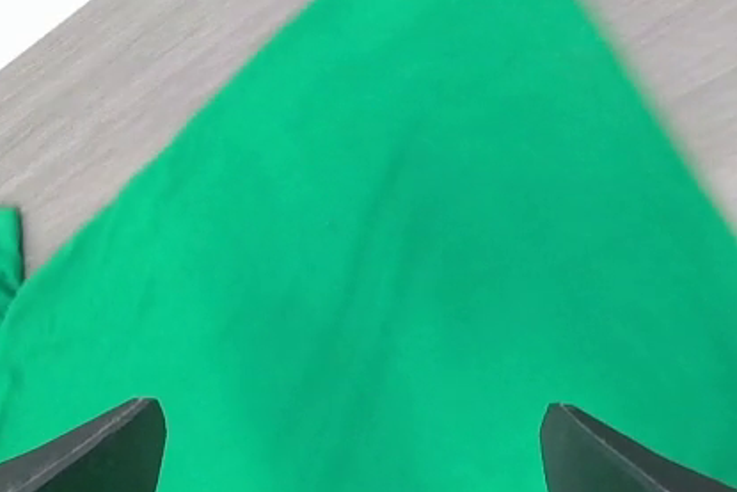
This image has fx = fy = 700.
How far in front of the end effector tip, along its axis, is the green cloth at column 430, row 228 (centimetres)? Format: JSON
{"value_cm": 19.2}
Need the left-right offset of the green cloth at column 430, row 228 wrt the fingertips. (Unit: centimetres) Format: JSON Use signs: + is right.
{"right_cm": 3.9}
